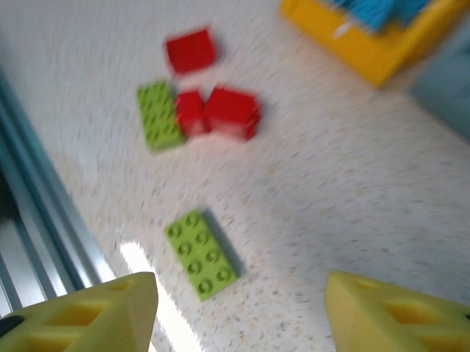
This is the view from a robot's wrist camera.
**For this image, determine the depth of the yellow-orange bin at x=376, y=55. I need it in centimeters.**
22.5 cm.

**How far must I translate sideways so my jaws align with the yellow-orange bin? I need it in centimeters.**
Right: 10.9 cm.

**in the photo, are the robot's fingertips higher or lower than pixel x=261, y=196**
Lower.

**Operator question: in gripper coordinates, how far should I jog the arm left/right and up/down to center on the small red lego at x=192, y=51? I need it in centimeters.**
Left: 4.4 cm, then up: 6.0 cm.

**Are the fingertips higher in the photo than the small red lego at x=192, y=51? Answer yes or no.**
No.

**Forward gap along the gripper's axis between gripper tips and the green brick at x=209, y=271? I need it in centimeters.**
9.3 cm.

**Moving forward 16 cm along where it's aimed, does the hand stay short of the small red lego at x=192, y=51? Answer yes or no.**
Yes.

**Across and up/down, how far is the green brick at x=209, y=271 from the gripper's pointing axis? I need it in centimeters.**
Left: 2.2 cm, then down: 8.5 cm.

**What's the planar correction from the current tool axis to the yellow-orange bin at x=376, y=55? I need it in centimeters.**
Right: 10.9 cm, then up: 6.0 cm.

